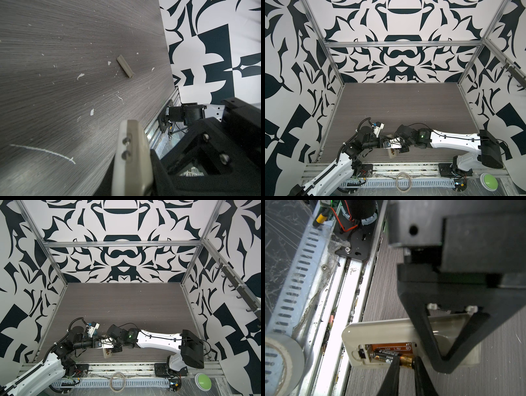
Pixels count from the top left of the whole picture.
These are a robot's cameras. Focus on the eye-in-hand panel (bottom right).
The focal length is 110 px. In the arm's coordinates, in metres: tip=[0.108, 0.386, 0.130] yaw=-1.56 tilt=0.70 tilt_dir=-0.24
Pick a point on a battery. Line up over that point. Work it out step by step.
Battery: at (387, 355)
Where the gripper would land: (406, 361)
Gap right in the picture: about -0.016 m
Gap up in the picture: about 0.003 m
Picture right, in the arm's axes = (cos(yaw), sin(yaw)) = (cos(-1.56), sin(-1.56)) = (0.011, -1.000)
Picture up, in the arm's axes = (-sin(yaw), cos(yaw)) = (1.000, 0.011)
Move = gap right * picture right + gap up * picture up = -0.016 * (0.011, -1.000) + 0.003 * (1.000, 0.011) = (0.003, 0.016) m
Target = tip + move = (0.108, 0.386) + (0.003, 0.016) = (0.111, 0.402) m
Length of the move = sqrt(0.003^2 + 0.016^2) = 0.016 m
Lined up to begin with (within 0.02 m)? 0.016 < 0.02, so yes
